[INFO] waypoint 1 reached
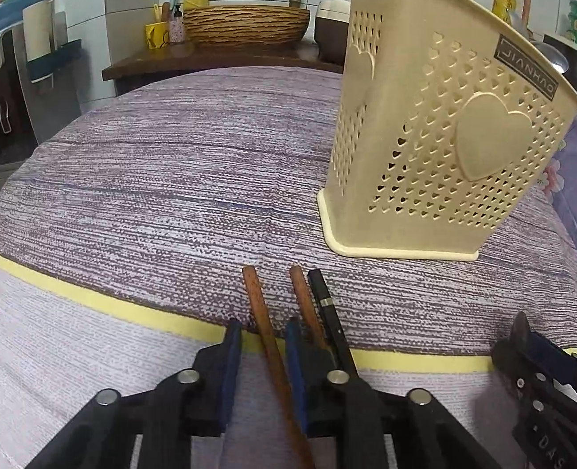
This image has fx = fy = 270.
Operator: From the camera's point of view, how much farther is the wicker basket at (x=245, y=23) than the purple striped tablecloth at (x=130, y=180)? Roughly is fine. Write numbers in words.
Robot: Thirty-four centimetres
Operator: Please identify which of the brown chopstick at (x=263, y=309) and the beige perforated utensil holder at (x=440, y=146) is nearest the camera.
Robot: The beige perforated utensil holder
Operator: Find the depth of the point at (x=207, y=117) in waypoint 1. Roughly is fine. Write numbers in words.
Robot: Twenty-eight centimetres
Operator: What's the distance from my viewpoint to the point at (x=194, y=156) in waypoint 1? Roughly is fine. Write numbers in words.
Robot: Twenty-two centimetres
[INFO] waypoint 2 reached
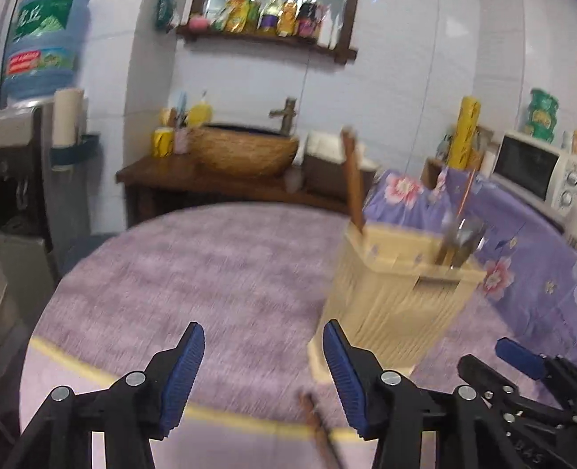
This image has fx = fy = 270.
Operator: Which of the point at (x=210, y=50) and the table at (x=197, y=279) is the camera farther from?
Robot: The point at (x=210, y=50)
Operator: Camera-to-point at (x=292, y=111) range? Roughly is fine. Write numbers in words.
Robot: One hundred five centimetres
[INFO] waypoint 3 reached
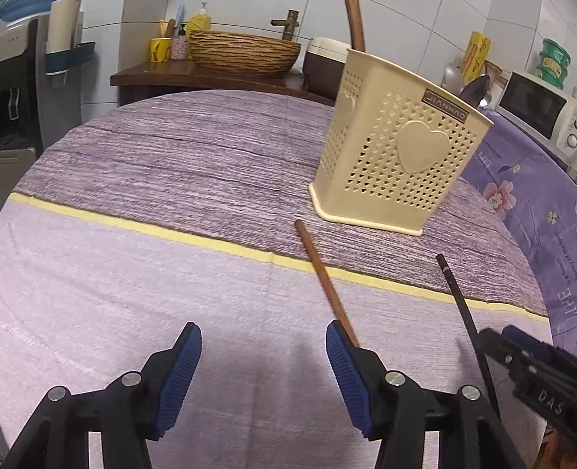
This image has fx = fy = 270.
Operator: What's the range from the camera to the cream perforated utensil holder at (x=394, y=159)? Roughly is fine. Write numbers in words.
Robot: Twenty-two centimetres
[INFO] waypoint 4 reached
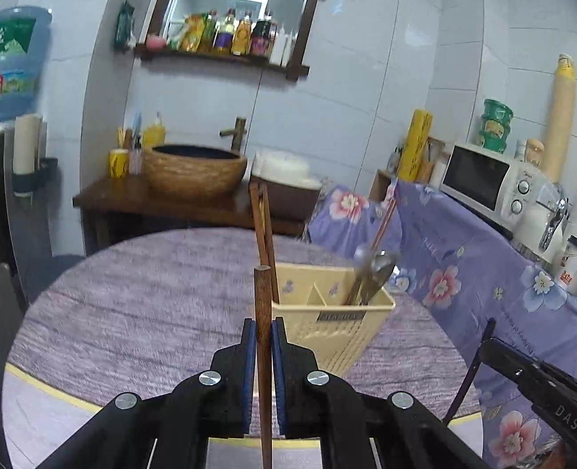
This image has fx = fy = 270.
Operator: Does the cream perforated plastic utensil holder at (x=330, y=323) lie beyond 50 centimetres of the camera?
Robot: No
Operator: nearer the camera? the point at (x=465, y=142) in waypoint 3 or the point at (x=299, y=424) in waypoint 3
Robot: The point at (x=299, y=424) in waypoint 3
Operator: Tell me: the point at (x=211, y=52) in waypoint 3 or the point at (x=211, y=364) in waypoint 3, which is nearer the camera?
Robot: The point at (x=211, y=364) in waypoint 3
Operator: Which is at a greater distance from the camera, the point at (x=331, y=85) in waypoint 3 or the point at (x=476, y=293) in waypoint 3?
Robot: The point at (x=331, y=85) in waypoint 3
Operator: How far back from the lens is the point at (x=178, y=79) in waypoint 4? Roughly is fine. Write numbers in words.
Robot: One hundred centimetres
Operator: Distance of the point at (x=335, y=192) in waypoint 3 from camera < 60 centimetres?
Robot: Yes
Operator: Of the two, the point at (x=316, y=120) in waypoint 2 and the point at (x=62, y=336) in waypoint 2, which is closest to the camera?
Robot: The point at (x=62, y=336) in waypoint 2
